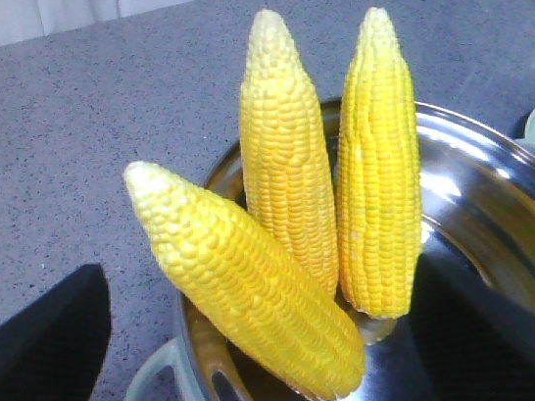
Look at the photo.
Query: Hey, could you tell me where the corn sits relative to the gripper camera? Give me x, y, z in centimetres, with the axes defined as x right, y down, z forward.
Result: [-0.7, 4.6, 19.5]
